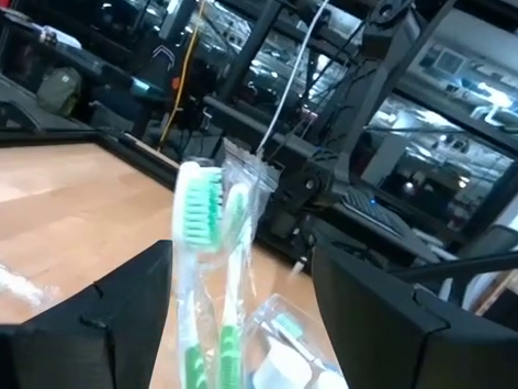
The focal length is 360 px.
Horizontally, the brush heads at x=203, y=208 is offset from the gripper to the left.
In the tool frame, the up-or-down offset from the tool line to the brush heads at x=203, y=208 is 1 cm up.
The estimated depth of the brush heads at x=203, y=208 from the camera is 12 cm.
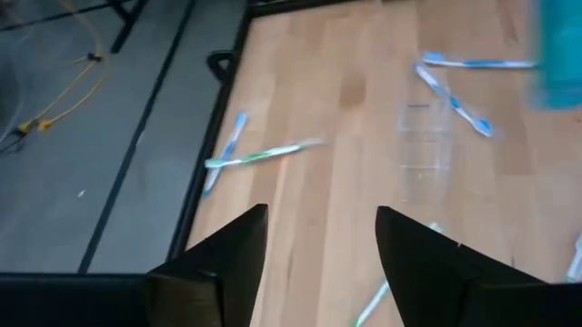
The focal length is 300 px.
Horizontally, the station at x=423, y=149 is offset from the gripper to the right.
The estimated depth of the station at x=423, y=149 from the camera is 46 cm.
